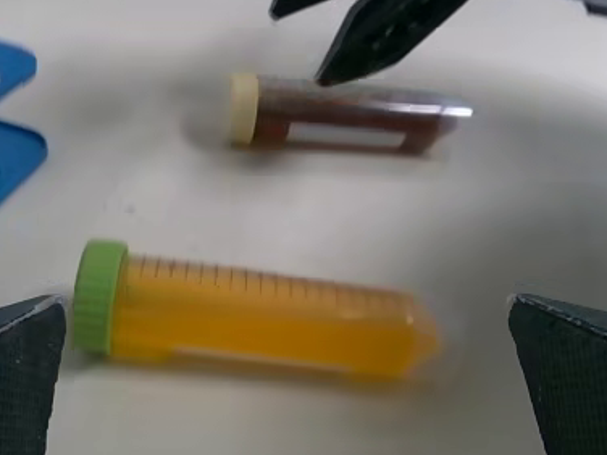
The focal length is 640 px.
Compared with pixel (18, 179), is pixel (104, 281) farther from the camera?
No

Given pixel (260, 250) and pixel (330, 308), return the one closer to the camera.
Pixel (330, 308)

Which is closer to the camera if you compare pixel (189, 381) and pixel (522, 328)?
Pixel (522, 328)

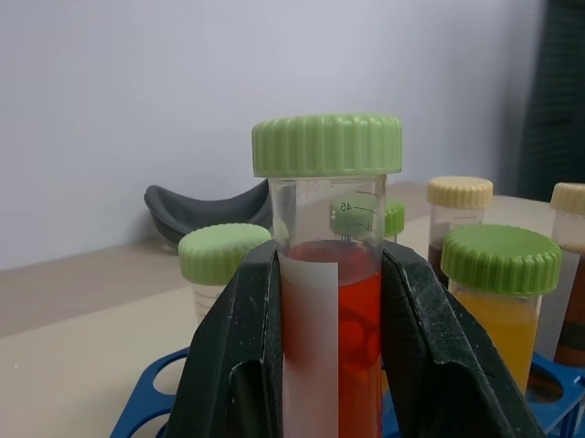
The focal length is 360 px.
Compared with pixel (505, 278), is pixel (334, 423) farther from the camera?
No

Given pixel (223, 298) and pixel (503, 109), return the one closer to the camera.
Pixel (223, 298)

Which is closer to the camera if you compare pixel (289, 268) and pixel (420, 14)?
Pixel (289, 268)

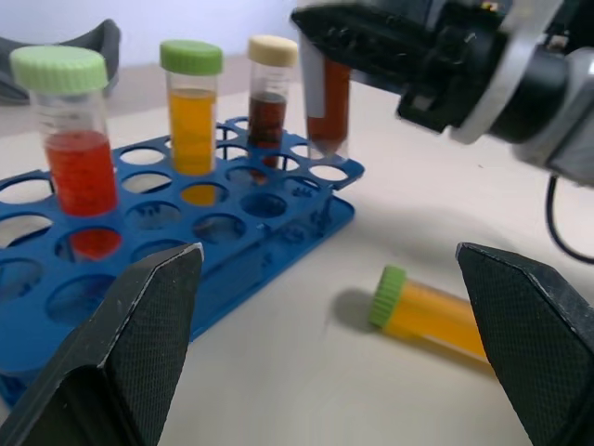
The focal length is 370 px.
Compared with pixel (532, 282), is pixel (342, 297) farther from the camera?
Yes

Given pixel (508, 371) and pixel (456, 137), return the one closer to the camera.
Pixel (508, 371)

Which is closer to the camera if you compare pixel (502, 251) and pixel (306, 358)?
Pixel (502, 251)

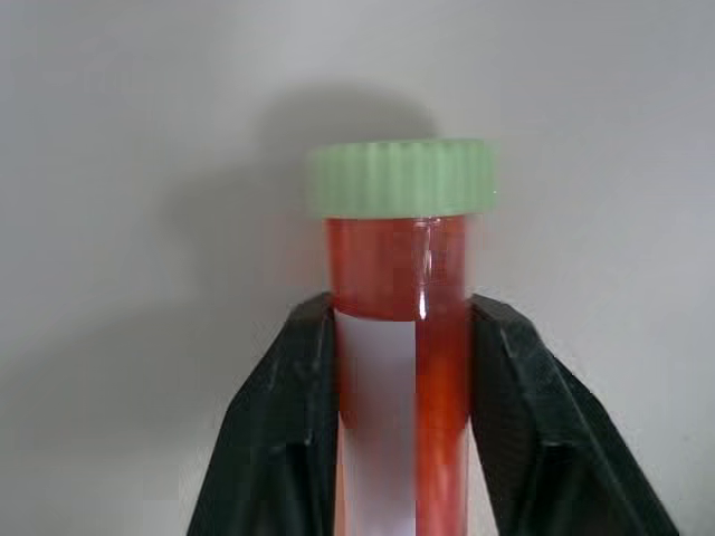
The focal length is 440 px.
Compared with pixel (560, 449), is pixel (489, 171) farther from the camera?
Yes

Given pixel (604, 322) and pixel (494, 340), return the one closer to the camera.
Pixel (494, 340)

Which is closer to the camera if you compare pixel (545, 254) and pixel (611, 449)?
Pixel (611, 449)

